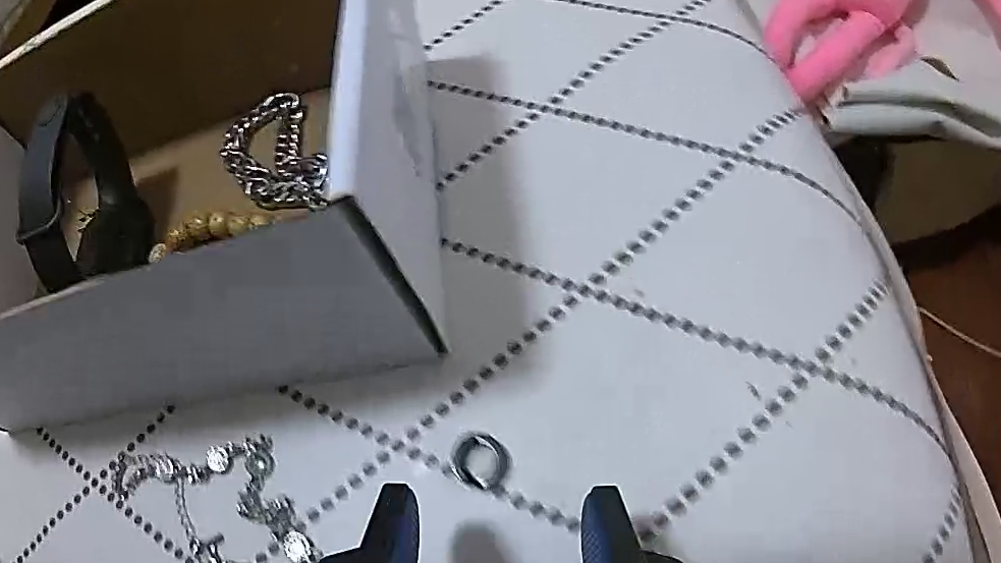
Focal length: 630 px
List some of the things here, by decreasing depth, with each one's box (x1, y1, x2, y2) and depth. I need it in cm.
1. silver chain bracelet: [220, 92, 328, 210], 19.1 cm
2. gold bead bracelet: [148, 212, 274, 262], 18.5 cm
3. black wristwatch: [16, 92, 154, 292], 18.0 cm
4. silver ring: [451, 433, 511, 492], 15.2 cm

